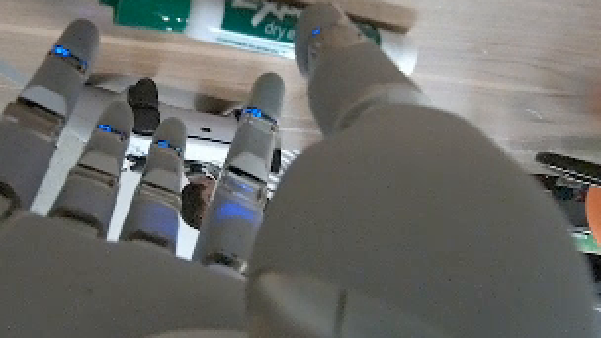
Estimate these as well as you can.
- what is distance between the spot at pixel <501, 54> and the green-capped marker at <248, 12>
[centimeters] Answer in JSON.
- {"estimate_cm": 12.5}
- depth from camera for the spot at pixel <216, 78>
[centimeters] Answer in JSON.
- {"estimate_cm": 27.3}
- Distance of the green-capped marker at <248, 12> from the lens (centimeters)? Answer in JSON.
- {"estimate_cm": 14.4}
